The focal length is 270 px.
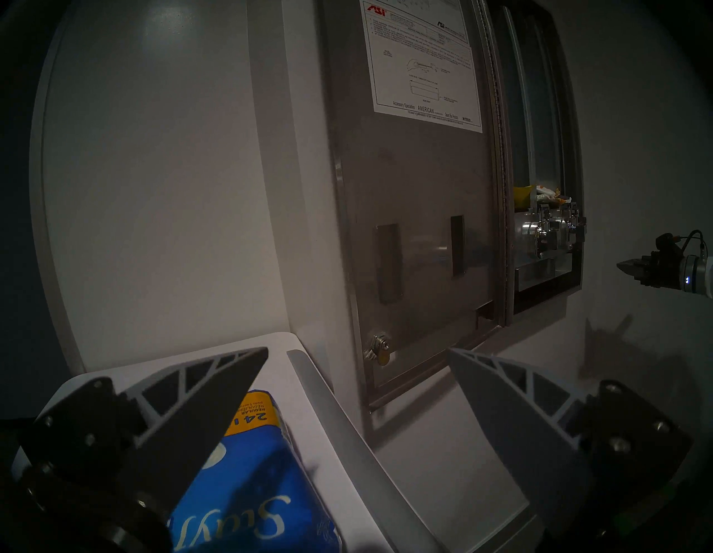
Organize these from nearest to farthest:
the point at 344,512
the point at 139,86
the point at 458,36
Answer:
the point at 344,512 → the point at 458,36 → the point at 139,86

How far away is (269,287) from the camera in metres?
0.581

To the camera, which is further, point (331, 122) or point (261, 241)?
point (261, 241)

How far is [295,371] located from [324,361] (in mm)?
61

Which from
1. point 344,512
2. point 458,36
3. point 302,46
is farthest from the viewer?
point 458,36

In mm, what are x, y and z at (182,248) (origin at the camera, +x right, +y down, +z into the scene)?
(-333, -55, 490)

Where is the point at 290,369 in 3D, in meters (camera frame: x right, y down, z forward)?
(-0.102, 0.145, 0.419)

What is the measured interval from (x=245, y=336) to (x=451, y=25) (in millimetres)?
663

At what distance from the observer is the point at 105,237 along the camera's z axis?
422mm

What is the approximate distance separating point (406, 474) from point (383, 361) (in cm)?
29.4

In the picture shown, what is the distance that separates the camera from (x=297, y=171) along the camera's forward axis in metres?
0.318

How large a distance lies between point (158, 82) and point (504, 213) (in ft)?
2.188

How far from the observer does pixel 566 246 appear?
517 millimetres

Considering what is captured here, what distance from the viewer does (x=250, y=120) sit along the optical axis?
0.512m

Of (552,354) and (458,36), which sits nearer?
(458,36)

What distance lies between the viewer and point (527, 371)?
3.01 inches

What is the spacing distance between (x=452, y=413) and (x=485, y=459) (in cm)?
22.3

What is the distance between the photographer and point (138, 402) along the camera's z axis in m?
0.060

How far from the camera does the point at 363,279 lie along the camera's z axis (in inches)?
11.29

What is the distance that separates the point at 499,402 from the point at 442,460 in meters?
0.524

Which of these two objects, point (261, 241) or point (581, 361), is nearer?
point (261, 241)

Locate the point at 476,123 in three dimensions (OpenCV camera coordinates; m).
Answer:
(0.174, -0.222, 0.362)

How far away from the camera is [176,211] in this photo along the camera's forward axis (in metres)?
0.476
